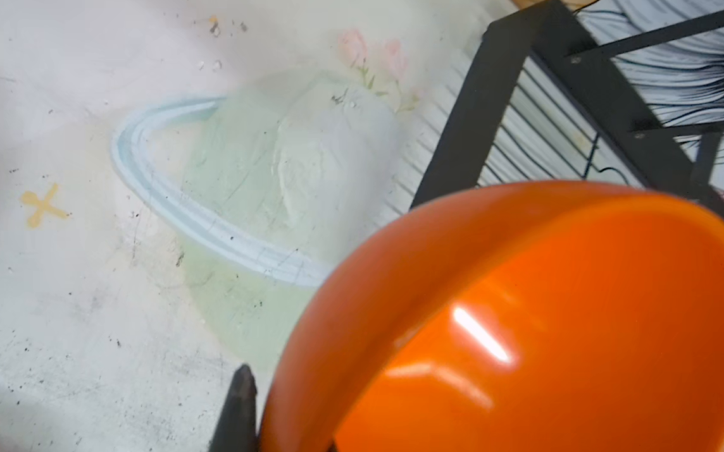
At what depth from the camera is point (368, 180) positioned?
31.8 cm

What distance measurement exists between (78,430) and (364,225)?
8.15 inches

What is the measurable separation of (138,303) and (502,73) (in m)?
0.274

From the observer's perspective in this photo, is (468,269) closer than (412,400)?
Yes

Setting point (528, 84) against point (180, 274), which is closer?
point (180, 274)

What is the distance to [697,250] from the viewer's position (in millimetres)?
99

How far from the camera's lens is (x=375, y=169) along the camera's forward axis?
0.322m

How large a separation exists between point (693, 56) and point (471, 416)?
0.424 m

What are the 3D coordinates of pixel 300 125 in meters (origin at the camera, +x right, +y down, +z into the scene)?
(-0.043, -0.064, 0.283)

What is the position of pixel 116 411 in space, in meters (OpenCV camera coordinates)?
(-0.135, 0.095, 0.229)

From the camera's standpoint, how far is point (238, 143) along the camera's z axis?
258 mm

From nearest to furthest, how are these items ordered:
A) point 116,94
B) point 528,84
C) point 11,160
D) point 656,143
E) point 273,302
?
point 11,160 → point 116,94 → point 273,302 → point 528,84 → point 656,143

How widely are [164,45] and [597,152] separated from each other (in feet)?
1.261

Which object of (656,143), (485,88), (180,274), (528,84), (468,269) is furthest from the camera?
(656,143)

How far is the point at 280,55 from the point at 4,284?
202 mm

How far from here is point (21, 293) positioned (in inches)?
7.72

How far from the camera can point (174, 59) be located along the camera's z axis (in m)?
0.231

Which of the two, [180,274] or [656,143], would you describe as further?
[656,143]

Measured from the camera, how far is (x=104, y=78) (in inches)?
8.21

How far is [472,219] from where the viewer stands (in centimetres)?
7.9

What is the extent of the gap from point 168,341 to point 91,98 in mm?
138

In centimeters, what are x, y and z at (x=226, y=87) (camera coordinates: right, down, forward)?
(-8.6, -8.2, 25.1)

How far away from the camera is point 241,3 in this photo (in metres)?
0.253
